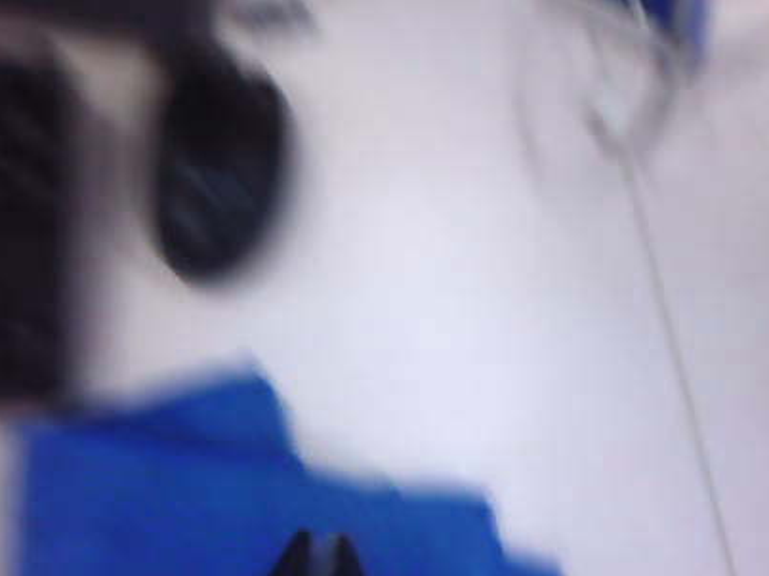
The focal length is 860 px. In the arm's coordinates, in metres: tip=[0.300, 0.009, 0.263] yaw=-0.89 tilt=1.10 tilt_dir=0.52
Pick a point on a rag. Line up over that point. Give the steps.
Rag: pixel (161, 521)
Spot straight below the gripper: below the image
Gap right in the image ≈ -0.007 m
Gap up in the image ≈ 0.045 m
Image right, in the arm's axes = (cos(yaw), sin(yaw)) = (cos(-0.89), sin(-0.89)) = (0.629, -0.777)
Image up, in the arm's axes = (-sin(yaw), cos(yaw)) = (0.777, 0.629)
Move = gap right × image right + gap up × image up = -0.007 × (0.629, -0.777) + 0.045 × (0.777, 0.629) = (0.031, 0.034) m
New position = tip + move = (0.300, 0.009) + (0.031, 0.034) = (0.331, 0.043) m
Distance to move = √(0.031² + 0.034²) = 0.046 m
Already lined up (within 0.02 m)? 0.046 ≥ 0.02, so no
